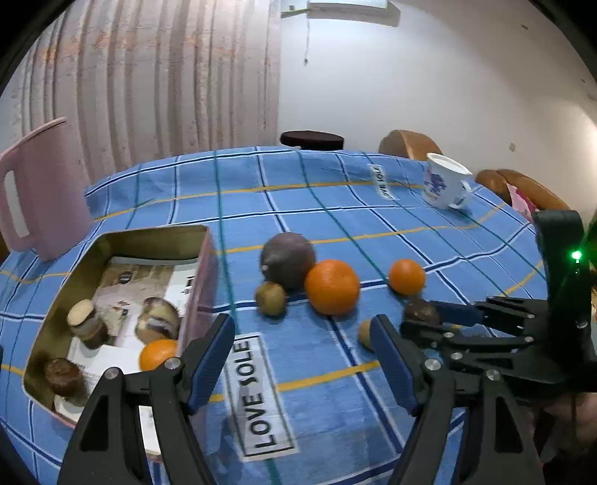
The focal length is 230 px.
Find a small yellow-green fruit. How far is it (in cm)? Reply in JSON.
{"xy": [270, 295], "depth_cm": 17.8}
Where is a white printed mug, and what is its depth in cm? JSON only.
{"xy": [446, 187], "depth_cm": 37.4}
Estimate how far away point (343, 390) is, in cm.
13.6
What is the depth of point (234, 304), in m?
0.193
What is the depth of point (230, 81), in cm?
132.2
